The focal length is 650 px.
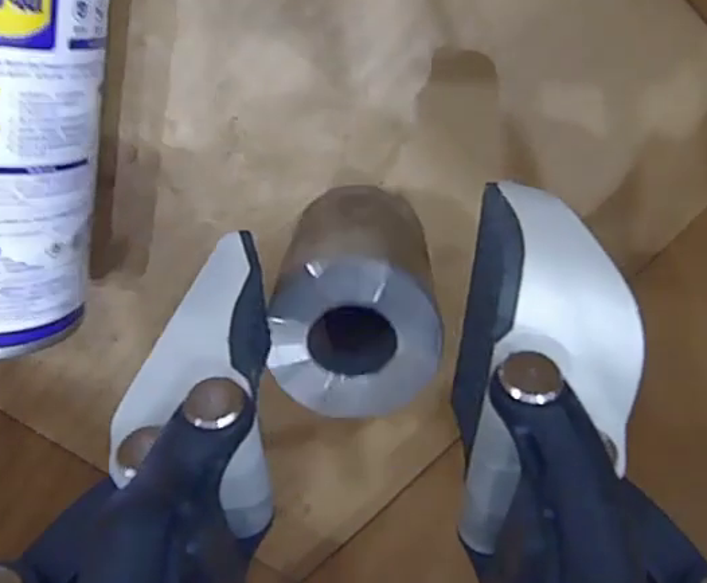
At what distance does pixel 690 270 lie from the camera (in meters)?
0.174

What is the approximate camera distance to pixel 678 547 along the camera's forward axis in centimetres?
7.6

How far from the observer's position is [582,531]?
0.072 m

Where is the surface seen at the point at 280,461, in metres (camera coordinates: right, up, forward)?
(-0.025, -0.056, 0.221)

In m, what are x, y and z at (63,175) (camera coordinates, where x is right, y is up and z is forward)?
(-0.067, 0.026, 0.150)

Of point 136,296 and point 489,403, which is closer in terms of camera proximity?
point 489,403

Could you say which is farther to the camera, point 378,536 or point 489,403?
point 378,536

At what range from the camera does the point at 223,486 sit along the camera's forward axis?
88 mm

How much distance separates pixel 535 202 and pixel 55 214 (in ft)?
0.359

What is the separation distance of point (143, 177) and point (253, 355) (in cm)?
8.9

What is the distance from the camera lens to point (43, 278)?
0.158 m

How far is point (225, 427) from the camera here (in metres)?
0.087

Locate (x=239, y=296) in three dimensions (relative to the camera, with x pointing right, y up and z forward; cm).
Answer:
(-1.9, -0.1, 10.6)

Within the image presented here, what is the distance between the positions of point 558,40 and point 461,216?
54 mm

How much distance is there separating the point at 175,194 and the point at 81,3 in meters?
0.057

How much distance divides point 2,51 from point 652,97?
0.155 metres

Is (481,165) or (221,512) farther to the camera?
(481,165)

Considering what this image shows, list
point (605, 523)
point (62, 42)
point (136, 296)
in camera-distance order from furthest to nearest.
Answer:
point (136, 296) > point (62, 42) > point (605, 523)

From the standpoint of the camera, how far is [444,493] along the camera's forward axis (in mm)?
210

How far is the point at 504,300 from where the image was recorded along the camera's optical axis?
0.313 ft

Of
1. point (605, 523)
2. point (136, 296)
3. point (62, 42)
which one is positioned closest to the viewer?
point (605, 523)

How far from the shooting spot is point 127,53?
6.32 inches

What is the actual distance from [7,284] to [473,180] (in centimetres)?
11.7
